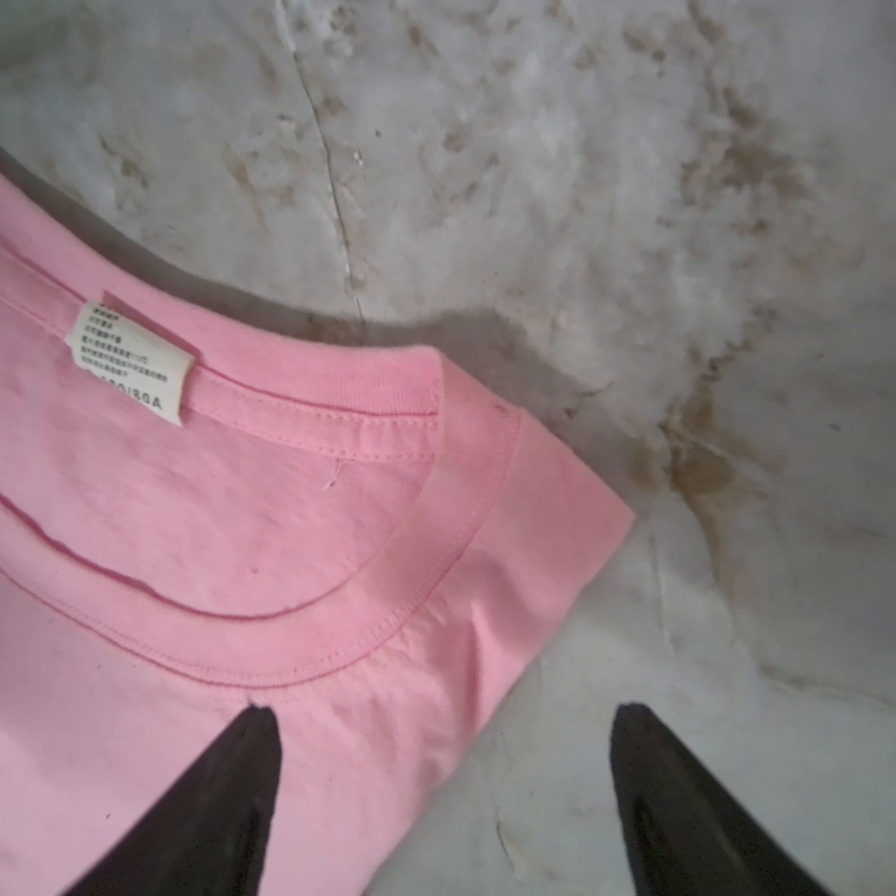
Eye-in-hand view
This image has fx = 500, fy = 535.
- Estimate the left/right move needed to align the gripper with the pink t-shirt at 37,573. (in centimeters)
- Left by 12.2 cm
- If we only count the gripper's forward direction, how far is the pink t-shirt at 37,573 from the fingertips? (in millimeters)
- Approx. 53 mm
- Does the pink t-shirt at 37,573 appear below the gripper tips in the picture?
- No
